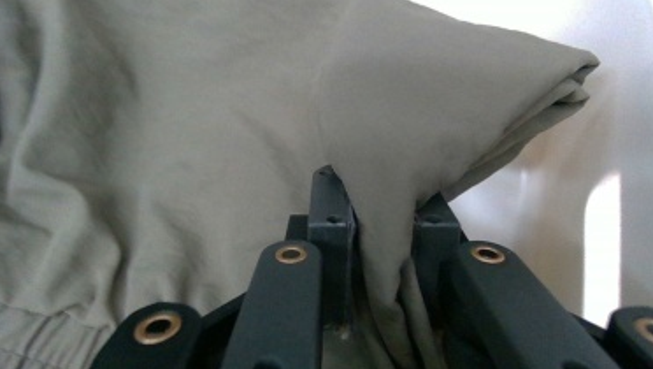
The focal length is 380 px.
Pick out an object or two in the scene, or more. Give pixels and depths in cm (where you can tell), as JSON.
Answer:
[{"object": "garment", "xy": [397, 144], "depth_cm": 8.4}, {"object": "white tub", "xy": [608, 180]}]

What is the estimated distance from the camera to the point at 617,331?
53 millimetres

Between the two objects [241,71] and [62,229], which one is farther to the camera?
[241,71]

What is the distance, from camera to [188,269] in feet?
0.406

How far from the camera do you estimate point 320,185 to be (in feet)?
0.293

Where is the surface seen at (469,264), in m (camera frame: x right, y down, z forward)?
(0.024, 0.014, 0.065)

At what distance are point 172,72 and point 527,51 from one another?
0.432ft

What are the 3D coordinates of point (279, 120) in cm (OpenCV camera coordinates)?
(-1.8, -2.4, 14.4)

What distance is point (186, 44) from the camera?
6.18 inches

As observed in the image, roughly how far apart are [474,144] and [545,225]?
0.096m

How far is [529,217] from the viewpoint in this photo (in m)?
0.158

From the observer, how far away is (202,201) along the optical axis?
0.138m

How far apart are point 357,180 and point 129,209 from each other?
9.5cm

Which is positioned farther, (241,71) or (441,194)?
(241,71)

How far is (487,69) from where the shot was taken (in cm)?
8.5

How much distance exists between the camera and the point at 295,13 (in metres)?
0.145

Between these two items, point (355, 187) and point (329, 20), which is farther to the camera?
point (329, 20)

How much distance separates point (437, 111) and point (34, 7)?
163mm
